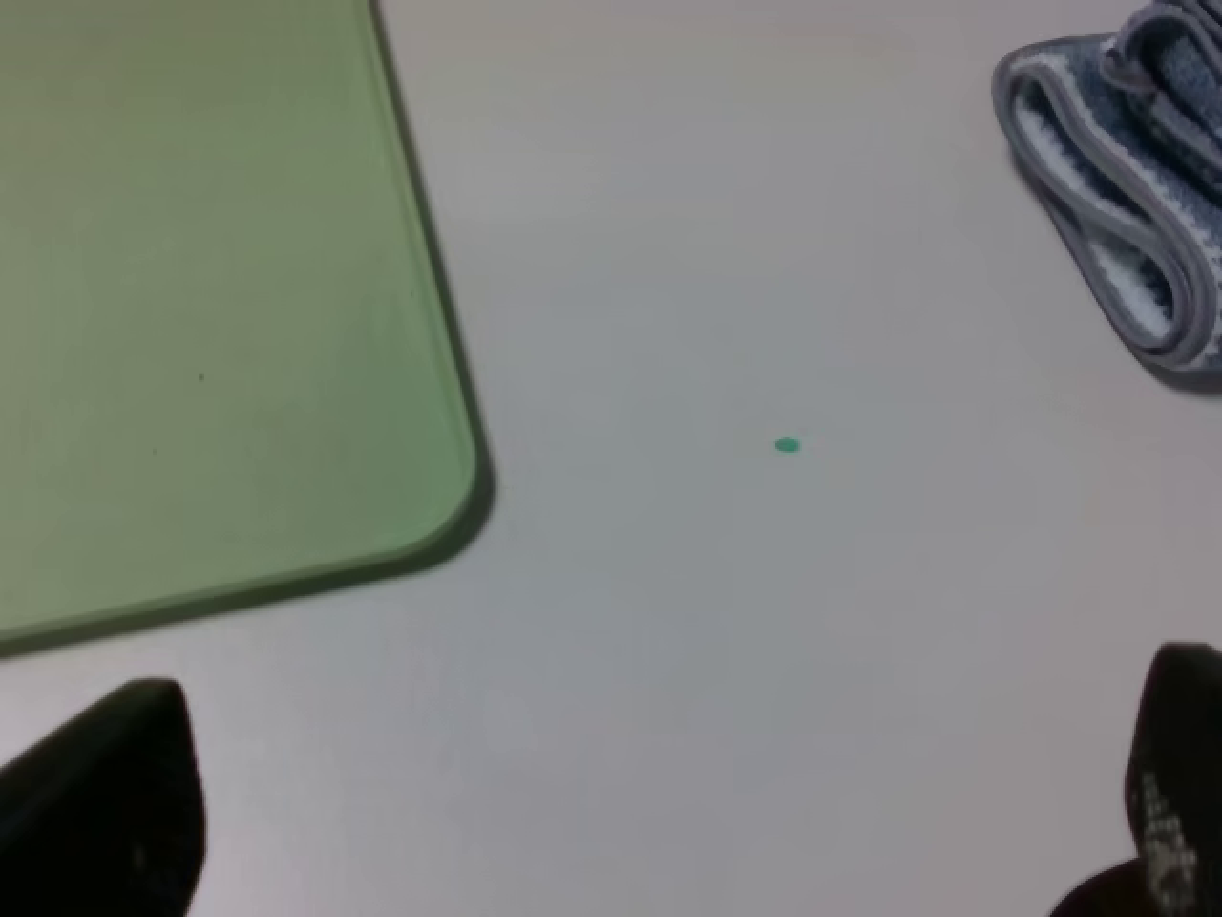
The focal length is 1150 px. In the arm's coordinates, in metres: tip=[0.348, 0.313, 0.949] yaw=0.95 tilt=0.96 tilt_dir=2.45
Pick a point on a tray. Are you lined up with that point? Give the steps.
Tray: pixel (193, 287)
Spot straight below the gripper: below the image
Offset right in the image ≈ -0.132 m
Offset up in the image ≈ 0.235 m
Image right, in the arm's axes = (cos(yaw), sin(yaw)) = (cos(0.95), sin(0.95)) = (0.582, 0.813)
Image up, in the arm's axes = (-sin(yaw), cos(yaw)) = (-0.813, 0.582)
Move = offset right * image right + offset up * image up = -0.132 * (0.582, 0.813) + 0.235 * (-0.813, 0.582) = (-0.268, 0.029) m
New position = tip + move = (0.348, 0.313) + (-0.268, 0.029) = (0.080, 0.342) m
Length of the move = sqrt((-0.268)^2 + 0.029^2) = 0.270 m
Lined up (within 0.02 m)? 0.270 >= 0.02, so no
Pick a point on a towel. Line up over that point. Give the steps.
Towel: pixel (1127, 172)
Spot straight below the gripper: below the image
Offset right in the image ≈ 0.200 m
Offset up in the image ≈ 0.271 m
Image right, in the arm's axes = (cos(yaw), sin(yaw)) = (cos(0.95), sin(0.95)) = (0.582, 0.813)
Image up, in the arm's axes = (-sin(yaw), cos(yaw)) = (-0.813, 0.582)
Move = offset right * image right + offset up * image up = 0.200 * (0.582, 0.813) + 0.271 * (-0.813, 0.582) = (-0.104, 0.320) m
New position = tip + move = (0.348, 0.313) + (-0.104, 0.320) = (0.244, 0.633) m
Length of the move = sqrt((-0.104)^2 + 0.320^2) = 0.336 m
Lined up before the move (within 0.02 m)? 0.336 >= 0.02, so no
